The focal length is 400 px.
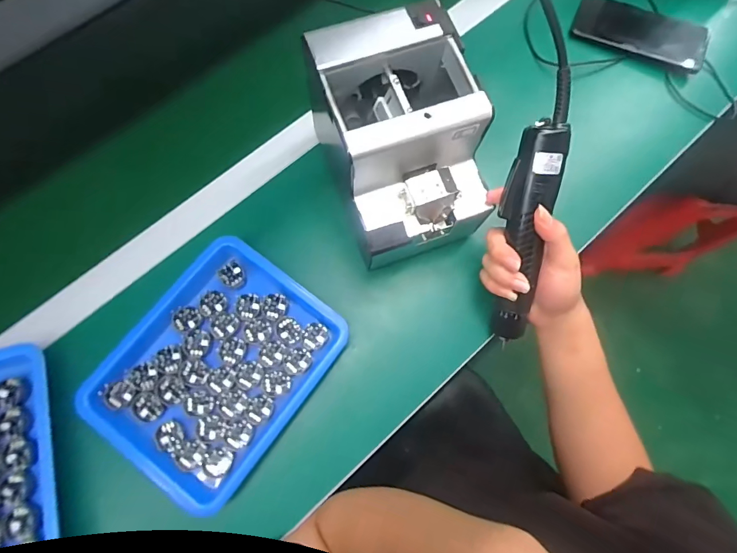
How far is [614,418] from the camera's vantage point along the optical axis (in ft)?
1.251

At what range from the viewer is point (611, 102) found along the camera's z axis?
1.707ft

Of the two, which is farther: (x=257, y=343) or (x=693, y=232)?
(x=693, y=232)

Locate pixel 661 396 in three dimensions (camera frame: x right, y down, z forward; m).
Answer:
(0.876, 0.359, 1.186)

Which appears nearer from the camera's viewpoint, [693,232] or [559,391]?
[559,391]

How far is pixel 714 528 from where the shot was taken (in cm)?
30.2

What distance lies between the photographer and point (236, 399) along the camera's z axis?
1.268ft

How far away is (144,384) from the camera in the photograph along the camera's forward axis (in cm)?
38.4

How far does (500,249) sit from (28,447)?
0.477 meters

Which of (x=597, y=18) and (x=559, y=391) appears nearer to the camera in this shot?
(x=559, y=391)

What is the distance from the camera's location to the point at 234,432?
0.380 m

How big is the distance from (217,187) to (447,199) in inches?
10.74

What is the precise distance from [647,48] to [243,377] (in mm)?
622

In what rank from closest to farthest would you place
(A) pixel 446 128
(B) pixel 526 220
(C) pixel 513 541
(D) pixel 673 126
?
(C) pixel 513 541 < (A) pixel 446 128 < (B) pixel 526 220 < (D) pixel 673 126

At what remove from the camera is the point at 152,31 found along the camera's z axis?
2.412 feet

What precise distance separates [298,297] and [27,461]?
295mm

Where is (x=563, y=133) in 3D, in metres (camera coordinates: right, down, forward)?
(0.158, -0.116, 0.323)

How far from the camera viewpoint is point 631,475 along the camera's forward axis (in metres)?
0.372

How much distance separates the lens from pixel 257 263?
0.415 metres

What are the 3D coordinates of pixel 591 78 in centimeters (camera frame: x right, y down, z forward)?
(29.2, -25.8, 51.8)

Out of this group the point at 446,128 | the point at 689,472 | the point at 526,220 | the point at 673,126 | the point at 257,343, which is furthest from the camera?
the point at 689,472

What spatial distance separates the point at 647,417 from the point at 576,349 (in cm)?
108.5
